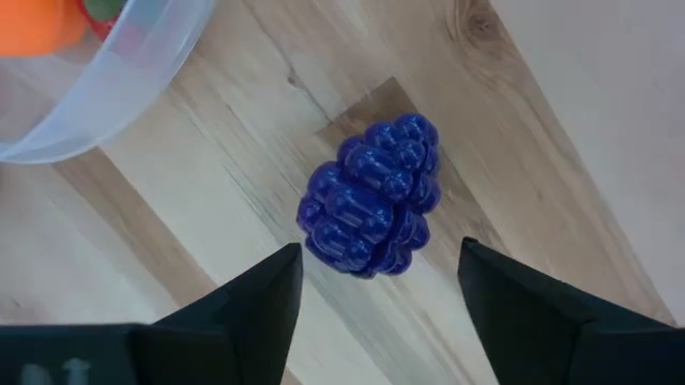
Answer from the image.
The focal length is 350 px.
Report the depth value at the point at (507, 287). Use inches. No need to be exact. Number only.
3
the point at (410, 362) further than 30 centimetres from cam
no
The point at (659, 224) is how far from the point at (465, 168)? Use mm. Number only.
84
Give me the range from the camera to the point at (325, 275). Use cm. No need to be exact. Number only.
17
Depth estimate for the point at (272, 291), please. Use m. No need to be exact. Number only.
0.08
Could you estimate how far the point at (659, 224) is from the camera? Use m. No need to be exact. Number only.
0.14
